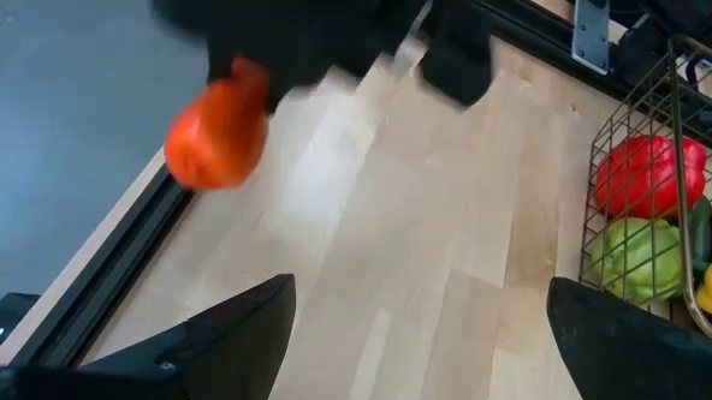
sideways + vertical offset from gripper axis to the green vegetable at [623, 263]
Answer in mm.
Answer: Go 172 millimeters right and 79 millimeters down.
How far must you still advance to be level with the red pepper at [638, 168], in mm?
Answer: 234 millimeters more.
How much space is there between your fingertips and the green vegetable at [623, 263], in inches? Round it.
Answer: That's about 10 inches.
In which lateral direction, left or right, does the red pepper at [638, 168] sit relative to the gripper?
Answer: For the red pepper at [638, 168], it's right.
